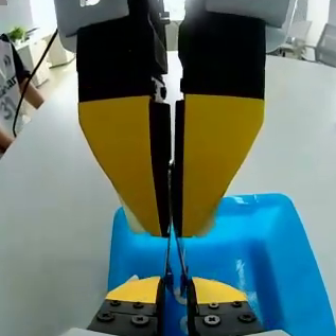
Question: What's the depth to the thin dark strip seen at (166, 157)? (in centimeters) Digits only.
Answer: 7

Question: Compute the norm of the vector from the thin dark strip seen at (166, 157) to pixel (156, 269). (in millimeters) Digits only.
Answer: 121

